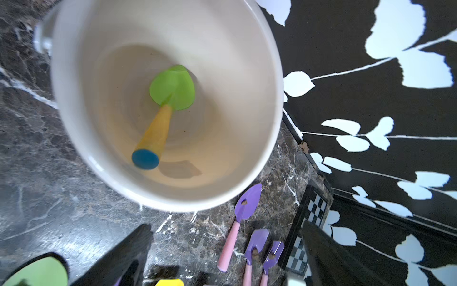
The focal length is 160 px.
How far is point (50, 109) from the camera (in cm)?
22.1
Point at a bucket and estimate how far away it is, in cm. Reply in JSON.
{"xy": [235, 74], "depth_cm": 22.5}
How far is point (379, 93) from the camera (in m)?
0.317
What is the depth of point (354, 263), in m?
0.065
